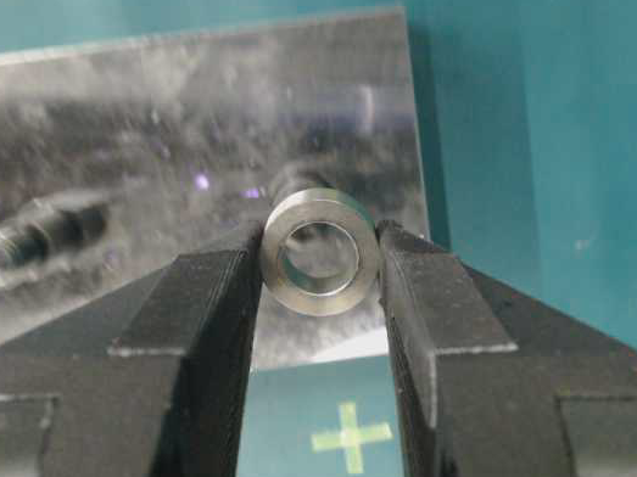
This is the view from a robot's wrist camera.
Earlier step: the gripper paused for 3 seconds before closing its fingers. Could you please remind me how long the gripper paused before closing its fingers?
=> The gripper paused for 3 seconds before closing its fingers.
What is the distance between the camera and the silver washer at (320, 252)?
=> ~23.1 cm
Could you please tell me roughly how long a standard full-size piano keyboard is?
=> About 1.2 metres
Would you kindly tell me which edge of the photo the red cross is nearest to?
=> The cross is light green, not red; it's nearest the bottom edge.
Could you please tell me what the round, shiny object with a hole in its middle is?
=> A metal ring
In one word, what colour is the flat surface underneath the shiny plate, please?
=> Teal
